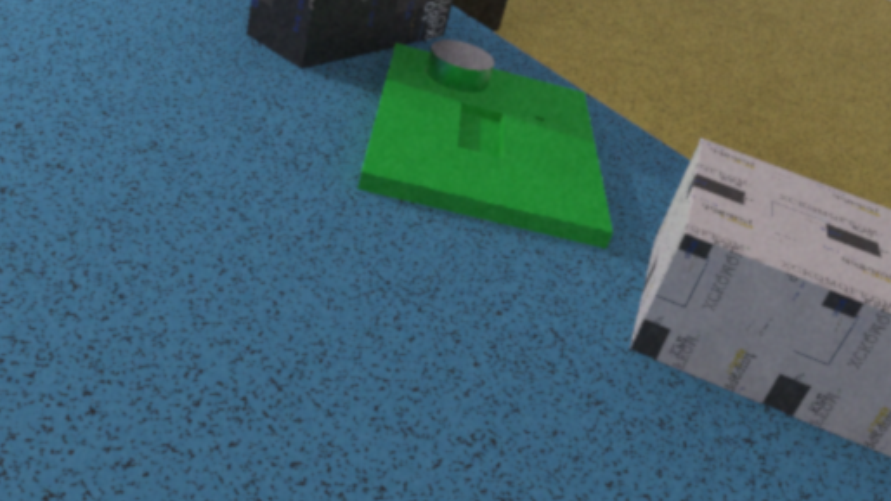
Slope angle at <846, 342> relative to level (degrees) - 90°
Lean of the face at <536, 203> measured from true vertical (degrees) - 89°
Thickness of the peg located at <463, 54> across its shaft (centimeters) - 4.7 centimeters
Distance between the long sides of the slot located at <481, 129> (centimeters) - 3.0 centimeters
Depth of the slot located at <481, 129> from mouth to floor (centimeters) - 0.7 centimeters
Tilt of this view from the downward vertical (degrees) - 56°
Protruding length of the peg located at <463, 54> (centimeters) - 1.8 centimeters
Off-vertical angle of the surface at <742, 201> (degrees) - 90°
